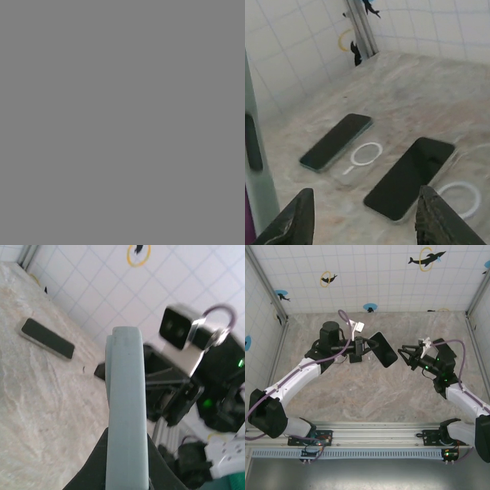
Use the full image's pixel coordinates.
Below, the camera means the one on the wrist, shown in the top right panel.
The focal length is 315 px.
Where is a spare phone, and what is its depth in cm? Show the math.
Location: (335, 141)
Opposite edges: (308, 168), (365, 115)
Size in pixels = sqrt((365 - 308)**2 + (168 - 115)**2) = 78 px
Physical size ~ 14.8 cm
Distance from the camera = focal length * physical size / size in pixels = 315 * 14.8 / 78 = 59.8 cm
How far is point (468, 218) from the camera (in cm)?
35.5
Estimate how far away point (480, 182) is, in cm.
39.2
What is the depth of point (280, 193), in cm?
51.2
